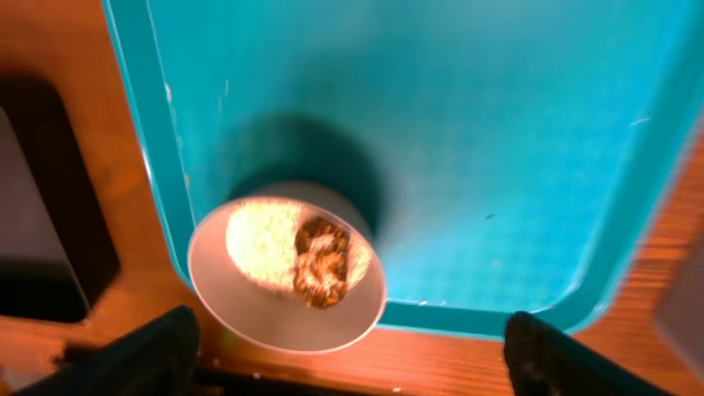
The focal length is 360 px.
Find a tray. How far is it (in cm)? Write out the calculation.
Pixel: (490, 116)
Edge pixels: (146, 168), (673, 168)
Span in pixels = 673 - 146 = 527 px
True span ≈ 29.4 cm
Depth = focal length * true span / span in pixels = 360 * 29.4 / 527 = 20.1 cm
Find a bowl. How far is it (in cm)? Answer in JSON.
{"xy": [270, 318], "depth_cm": 24.6}
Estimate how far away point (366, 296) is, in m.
0.22
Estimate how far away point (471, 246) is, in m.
0.23
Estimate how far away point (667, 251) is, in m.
0.22
